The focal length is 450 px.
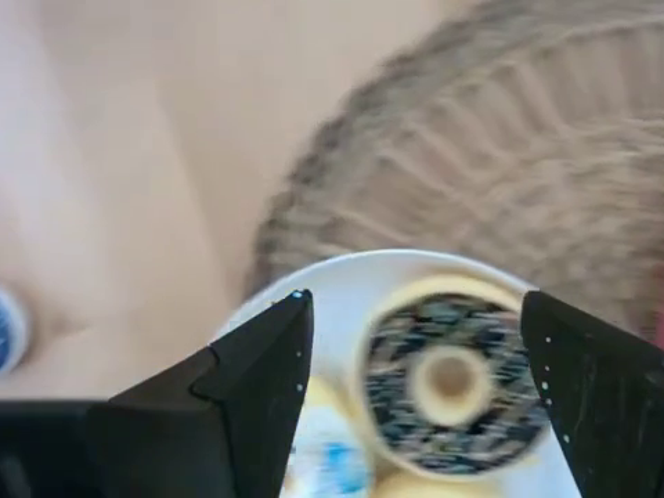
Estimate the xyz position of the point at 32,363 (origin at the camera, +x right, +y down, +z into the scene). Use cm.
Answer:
(-15.2, 5.9, 24.2)

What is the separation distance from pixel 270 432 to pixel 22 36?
0.822 ft

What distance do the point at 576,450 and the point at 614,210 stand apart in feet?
0.46

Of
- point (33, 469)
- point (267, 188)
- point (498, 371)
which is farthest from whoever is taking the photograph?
point (267, 188)

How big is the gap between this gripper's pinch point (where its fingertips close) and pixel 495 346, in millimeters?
73

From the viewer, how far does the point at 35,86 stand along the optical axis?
23.6 cm

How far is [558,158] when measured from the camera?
187mm

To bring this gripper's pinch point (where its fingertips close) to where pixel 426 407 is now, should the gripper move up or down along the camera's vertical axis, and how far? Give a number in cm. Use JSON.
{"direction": "down", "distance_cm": 4.2}

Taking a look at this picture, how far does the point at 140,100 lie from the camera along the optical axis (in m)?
0.23

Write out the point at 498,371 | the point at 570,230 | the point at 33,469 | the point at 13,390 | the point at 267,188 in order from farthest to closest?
1. the point at 13,390
2. the point at 267,188
3. the point at 570,230
4. the point at 498,371
5. the point at 33,469

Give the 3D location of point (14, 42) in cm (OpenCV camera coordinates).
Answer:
(-15.8, -10.4, 23.8)

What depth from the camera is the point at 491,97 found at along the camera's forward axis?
0.19 m

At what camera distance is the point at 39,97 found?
9.29 inches

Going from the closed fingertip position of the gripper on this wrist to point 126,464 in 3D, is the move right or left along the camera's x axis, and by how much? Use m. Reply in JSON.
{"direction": "left", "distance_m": 0.040}

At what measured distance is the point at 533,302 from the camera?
0.320ft

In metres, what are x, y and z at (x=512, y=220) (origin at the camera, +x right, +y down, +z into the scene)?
(0.080, -0.013, 0.191)

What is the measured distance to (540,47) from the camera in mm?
187

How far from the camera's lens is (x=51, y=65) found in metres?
0.23

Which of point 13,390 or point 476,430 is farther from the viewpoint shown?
point 13,390

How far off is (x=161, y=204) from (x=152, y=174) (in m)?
0.01

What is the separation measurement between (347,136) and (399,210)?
0.135 ft

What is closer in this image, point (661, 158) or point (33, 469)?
point (33, 469)

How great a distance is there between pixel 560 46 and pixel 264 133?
0.14 metres

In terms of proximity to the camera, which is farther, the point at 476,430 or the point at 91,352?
the point at 91,352

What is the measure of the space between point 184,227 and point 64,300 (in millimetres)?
74

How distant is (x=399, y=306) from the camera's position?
0.17 m

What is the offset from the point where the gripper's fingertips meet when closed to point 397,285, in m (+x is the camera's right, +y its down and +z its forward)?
(0.006, -0.004, 0.067)
